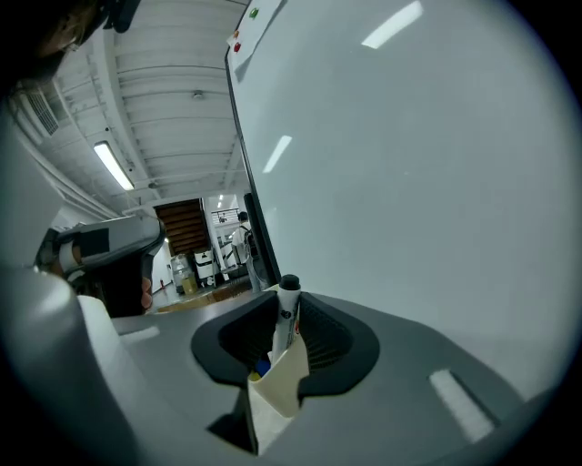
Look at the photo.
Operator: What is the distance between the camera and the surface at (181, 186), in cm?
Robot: 249.8 centimeters.
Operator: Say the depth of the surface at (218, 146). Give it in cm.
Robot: It's about 196.0 centimeters away.
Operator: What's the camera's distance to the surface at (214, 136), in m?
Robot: That's 1.708 meters.
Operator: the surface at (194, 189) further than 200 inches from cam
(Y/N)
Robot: N
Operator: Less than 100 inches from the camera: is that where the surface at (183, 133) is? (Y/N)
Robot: Y
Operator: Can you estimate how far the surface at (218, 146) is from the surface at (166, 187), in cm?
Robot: I'd say 159.4 centimeters.
